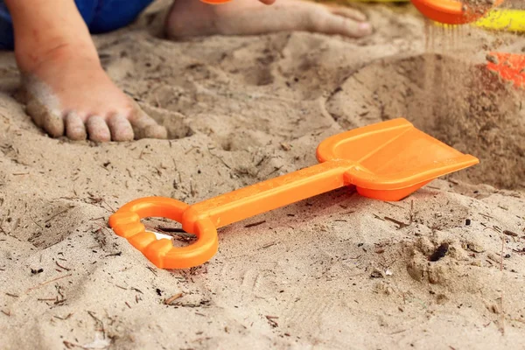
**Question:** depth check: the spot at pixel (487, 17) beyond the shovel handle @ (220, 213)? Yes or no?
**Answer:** Yes.

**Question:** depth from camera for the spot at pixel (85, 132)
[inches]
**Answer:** 23.2 inches.

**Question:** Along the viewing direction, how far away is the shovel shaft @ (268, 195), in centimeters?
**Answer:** 50.2 centimeters.

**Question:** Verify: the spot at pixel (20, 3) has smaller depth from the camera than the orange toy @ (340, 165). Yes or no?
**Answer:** No.

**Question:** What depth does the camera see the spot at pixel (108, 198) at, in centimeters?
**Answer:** 52.4 centimeters.

